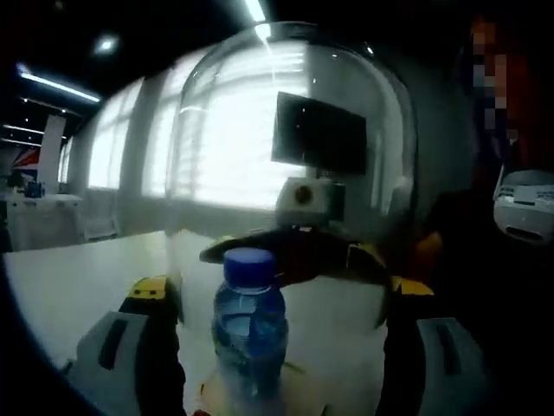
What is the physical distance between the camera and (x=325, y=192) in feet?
0.79

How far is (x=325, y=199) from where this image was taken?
0.24m

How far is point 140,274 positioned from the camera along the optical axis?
405 mm
